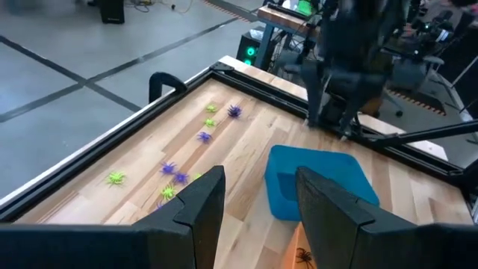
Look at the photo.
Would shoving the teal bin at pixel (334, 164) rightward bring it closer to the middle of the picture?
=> no
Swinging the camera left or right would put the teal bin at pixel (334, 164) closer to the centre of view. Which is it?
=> right
